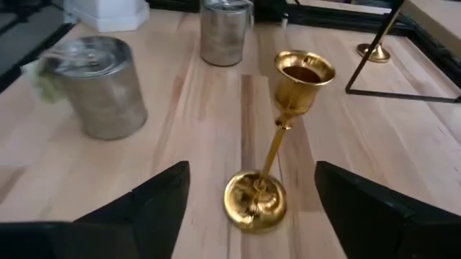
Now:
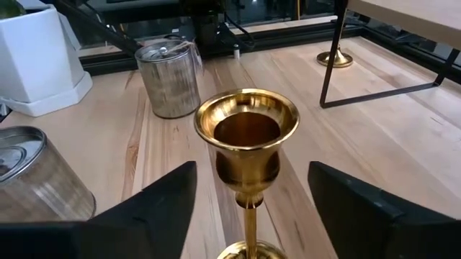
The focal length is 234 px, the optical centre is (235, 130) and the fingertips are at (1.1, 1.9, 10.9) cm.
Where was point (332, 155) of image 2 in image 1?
[341, 131]
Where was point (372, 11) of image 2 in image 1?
[419, 19]
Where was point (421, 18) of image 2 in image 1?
[458, 38]
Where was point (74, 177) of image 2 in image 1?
[139, 89]
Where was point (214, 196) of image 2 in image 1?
[238, 134]
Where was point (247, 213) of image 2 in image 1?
[278, 133]
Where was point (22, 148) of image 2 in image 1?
[113, 55]
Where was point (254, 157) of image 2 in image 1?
[302, 89]
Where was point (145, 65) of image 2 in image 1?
[207, 11]
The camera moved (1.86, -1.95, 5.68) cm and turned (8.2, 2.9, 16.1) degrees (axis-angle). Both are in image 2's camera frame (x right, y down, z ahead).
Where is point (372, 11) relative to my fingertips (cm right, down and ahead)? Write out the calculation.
Match in image 1: (419, 19)
Lens distortion: small
With the camera's turn undone = (419, 19) rotated by (-8.2, -2.9, -16.1) degrees = (360, 21)
Shift in x = 360 - 372 = -12 px
Pixels from centre = 360 - 235 = 125 px
Depth = (focal length × move right - pixels from centre × move ahead) / shift = (234 × 1.86 - 125 × 5.68) / (-12) = (435.24 - 710) / (-12) = -274.76 / (-12) = 22.9 cm
Right of the camera ≈ 13.6 cm
Down from the camera ≈ -11.8 cm
Offset = (right, down, depth) - fingertips = (13.6, -11.8, 22.9) - (1.1, 1.9, 10.9) = (12.5, -13.7, 12.0) cm
Between the fingers? no
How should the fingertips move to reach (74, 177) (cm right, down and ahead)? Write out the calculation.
Match in image 1: (139, 89)
Lens distortion: small
With the camera's turn undone = (139, 89) rotated by (-8.2, -2.9, -16.1) degrees = (123, 152)
Shift in x = 123 - 74 = 49 px
Pixels from centre = 123 - 235 = -112 px
Depth = (focal length × move right - pixels from centre × move ahead) / shift = (234 × 1.86 - (-112) × 5.68) / 49 = (435.24 - (-636.16)) / 49 = 1071.4 / 49 = 21.9 cm
Right of the camera ≈ -15.3 cm
Down from the camera ≈ 4.4 cm
Offset = (right, down, depth) - fingertips = (-15.3, 4.4, 21.9) - (1.1, 1.9, 10.9) = (-16.4, 2.5, 11.0) cm
Between the fingers? no
